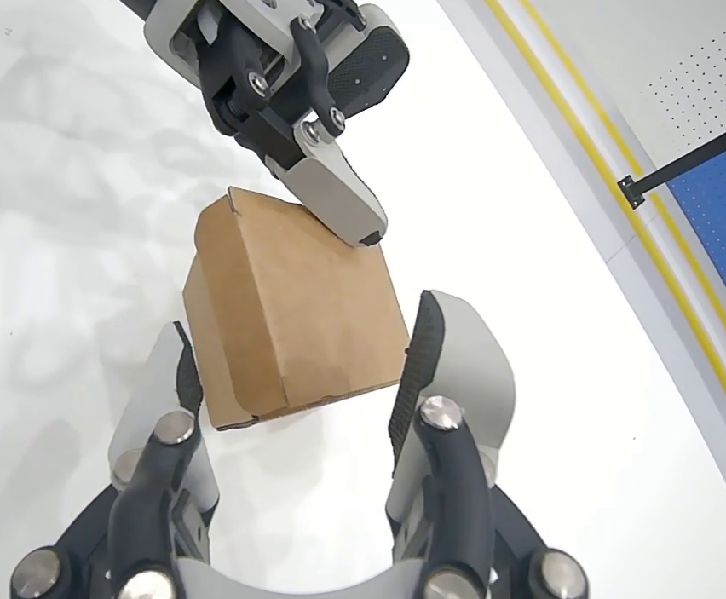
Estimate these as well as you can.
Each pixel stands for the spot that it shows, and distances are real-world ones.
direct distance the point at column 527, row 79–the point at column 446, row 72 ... 1700 millimetres.
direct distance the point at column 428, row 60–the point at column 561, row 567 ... 446 millimetres.
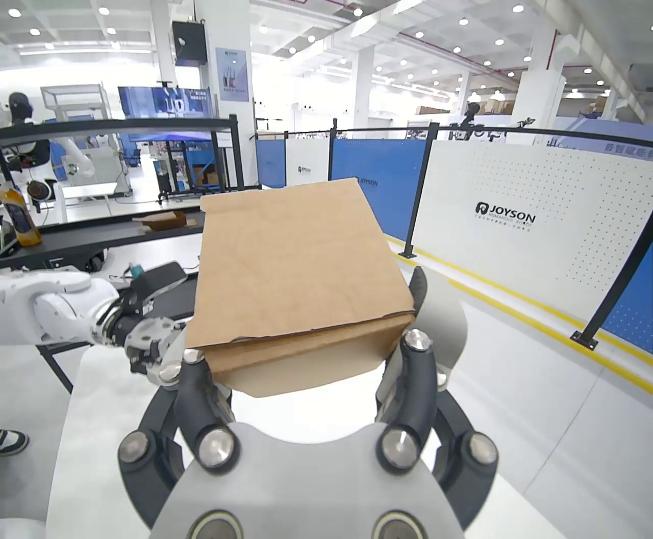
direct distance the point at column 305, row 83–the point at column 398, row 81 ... 2051 millimetres.
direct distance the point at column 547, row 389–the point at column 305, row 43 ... 6181 millimetres.
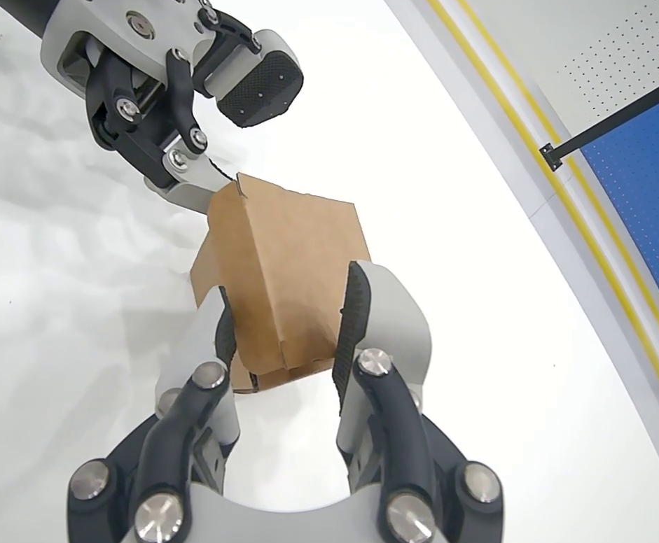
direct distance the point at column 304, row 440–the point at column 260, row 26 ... 366 millimetres.
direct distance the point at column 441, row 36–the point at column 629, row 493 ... 2021 millimetres.
